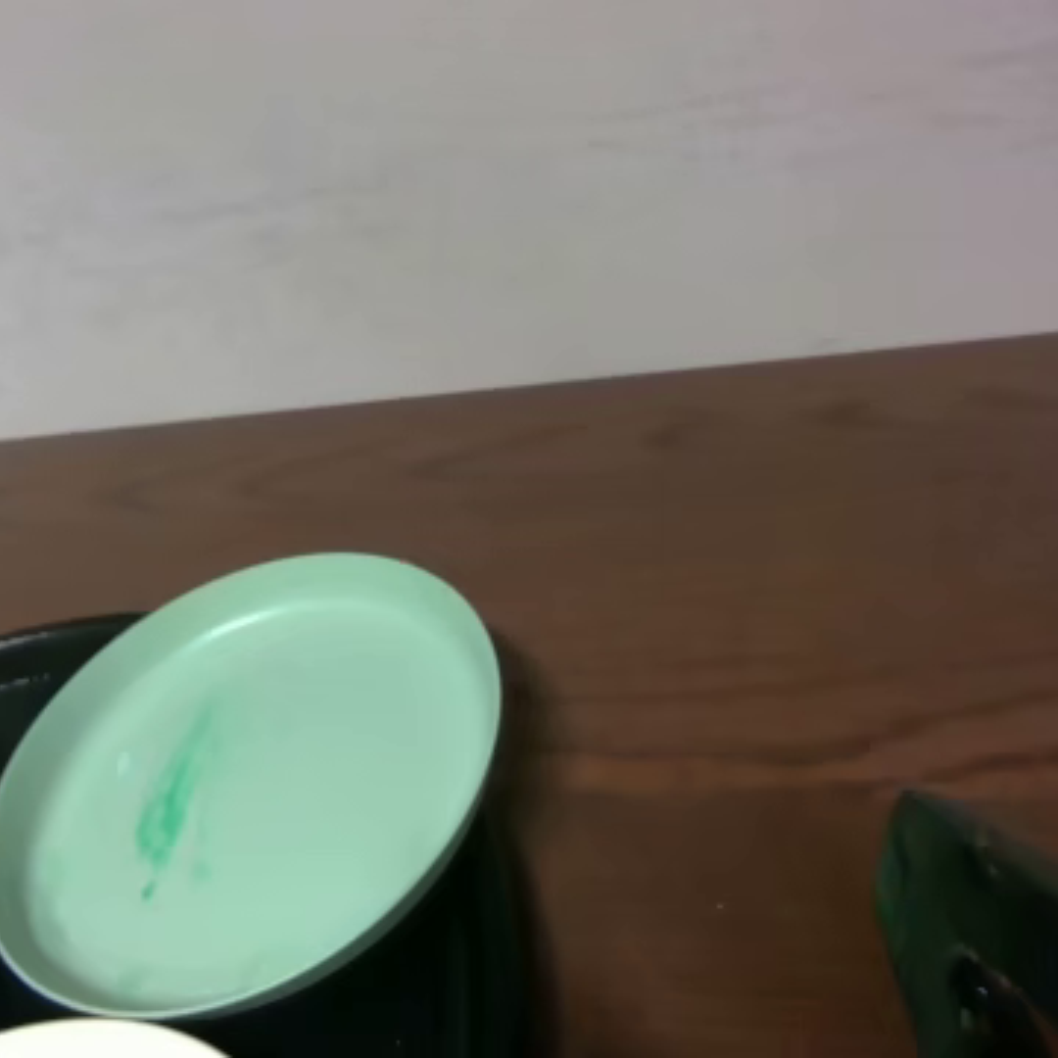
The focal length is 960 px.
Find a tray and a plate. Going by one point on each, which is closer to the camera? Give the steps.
Tray: pixel (430, 1000), depth ≈ 25.5 cm
Plate: pixel (239, 789), depth ≈ 32.1 cm
Comparison: 25.5 < 32.1
Closer: tray
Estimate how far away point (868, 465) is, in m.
0.451
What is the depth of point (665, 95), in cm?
50.4
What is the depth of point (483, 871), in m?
0.274
